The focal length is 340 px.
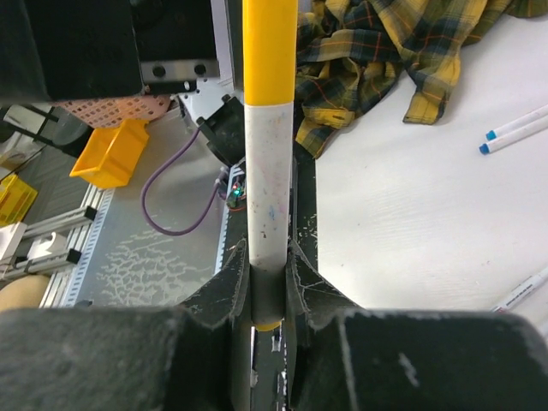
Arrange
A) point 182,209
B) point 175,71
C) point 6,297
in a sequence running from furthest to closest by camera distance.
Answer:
point 6,297 → point 182,209 → point 175,71

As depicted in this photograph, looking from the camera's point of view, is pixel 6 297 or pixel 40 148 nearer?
pixel 6 297

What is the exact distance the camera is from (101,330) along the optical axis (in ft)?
0.110

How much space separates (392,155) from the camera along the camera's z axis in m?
0.466

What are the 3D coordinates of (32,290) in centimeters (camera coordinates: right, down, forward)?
(-53.0, 18.5, 72.6)

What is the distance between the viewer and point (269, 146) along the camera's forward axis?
8.5 centimetres

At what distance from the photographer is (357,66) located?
1.665 ft

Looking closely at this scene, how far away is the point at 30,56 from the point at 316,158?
44.2 cm

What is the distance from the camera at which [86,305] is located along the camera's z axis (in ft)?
2.036

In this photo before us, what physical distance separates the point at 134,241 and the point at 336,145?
1.391 feet

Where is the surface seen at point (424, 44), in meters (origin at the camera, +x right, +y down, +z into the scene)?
(0.221, -0.238, 0.488)

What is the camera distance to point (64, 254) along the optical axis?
69.9 centimetres

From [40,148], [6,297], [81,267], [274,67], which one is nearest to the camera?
[274,67]

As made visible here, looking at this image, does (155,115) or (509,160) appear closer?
(509,160)

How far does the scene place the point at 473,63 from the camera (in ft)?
1.558

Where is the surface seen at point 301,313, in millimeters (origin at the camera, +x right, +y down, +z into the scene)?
(6, 23, 70)

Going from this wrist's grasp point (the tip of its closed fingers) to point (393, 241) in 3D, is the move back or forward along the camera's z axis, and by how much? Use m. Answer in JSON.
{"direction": "forward", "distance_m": 0.256}

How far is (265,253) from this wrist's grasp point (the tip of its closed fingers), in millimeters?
41

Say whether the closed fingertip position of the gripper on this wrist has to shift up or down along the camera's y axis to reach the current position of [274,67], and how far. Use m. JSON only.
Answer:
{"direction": "up", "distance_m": 0.048}

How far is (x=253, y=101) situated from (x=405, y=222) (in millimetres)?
374

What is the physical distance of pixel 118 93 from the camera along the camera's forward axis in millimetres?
147

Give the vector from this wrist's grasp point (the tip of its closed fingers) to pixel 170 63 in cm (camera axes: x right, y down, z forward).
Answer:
(-4.8, -8.5, 1.0)

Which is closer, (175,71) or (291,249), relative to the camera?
(291,249)

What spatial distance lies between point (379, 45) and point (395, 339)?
1.779 feet

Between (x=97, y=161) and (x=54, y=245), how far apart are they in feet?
0.704

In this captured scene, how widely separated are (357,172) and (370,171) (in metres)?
0.019

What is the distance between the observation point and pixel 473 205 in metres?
0.380
